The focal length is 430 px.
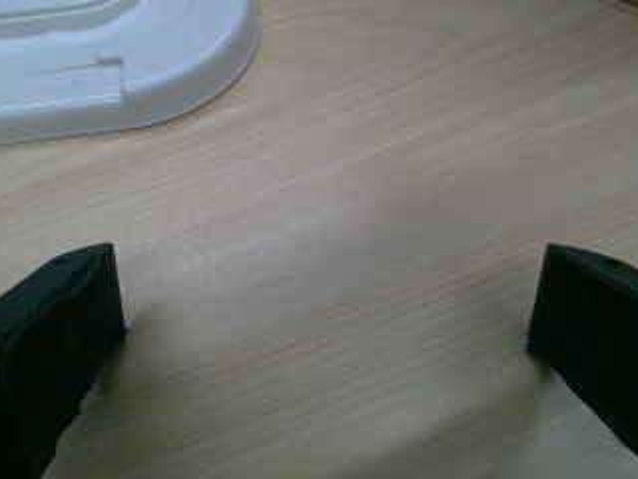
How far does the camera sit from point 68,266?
0.243 feet

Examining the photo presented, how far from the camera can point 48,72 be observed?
0.122 meters

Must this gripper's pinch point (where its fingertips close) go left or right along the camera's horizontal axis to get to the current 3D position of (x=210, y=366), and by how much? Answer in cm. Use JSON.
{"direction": "left", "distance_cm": 2.6}

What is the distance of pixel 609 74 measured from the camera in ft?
0.468

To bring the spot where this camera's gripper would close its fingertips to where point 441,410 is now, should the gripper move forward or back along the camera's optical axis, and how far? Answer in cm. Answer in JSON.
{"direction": "back", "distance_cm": 1.7}

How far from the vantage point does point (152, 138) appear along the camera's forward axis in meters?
0.124

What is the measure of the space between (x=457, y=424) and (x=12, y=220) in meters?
0.122

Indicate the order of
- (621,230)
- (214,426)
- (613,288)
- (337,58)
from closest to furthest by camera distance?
(613,288), (214,426), (621,230), (337,58)

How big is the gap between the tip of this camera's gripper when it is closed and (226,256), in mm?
26

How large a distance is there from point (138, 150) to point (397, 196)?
0.075 meters

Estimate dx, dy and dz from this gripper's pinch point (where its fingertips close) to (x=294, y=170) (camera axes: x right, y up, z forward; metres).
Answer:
(-0.008, 0.027, 0.008)

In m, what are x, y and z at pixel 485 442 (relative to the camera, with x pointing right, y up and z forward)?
(0.035, -0.043, 0.094)

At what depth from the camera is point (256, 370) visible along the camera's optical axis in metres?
0.098

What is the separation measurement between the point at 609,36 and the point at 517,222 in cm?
8.3

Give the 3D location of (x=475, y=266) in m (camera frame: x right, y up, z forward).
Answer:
(0.039, -0.007, 0.112)

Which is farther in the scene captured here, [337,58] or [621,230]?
[337,58]

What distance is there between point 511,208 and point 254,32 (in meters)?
0.094

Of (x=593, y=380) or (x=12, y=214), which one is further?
(x=12, y=214)

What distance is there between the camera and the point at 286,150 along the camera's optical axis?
124mm

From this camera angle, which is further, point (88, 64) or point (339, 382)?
point (88, 64)

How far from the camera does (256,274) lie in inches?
4.24

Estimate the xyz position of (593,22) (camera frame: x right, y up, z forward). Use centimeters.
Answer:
(9.3, 7.4, 15.3)

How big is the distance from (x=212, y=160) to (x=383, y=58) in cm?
6.6

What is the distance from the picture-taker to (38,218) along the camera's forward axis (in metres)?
0.111

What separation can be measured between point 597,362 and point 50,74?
150 millimetres

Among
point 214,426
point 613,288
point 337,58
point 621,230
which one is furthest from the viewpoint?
point 337,58

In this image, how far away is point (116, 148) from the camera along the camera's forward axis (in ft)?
0.400
